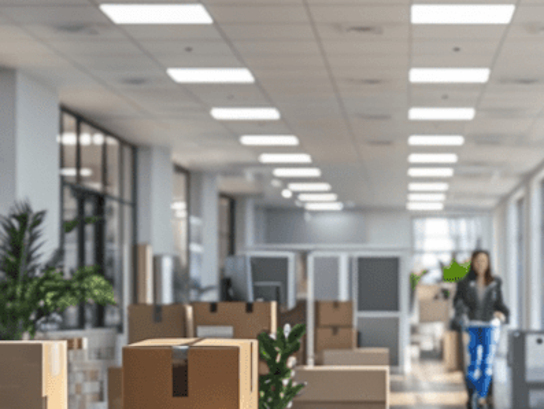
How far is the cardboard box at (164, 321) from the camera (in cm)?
594.5
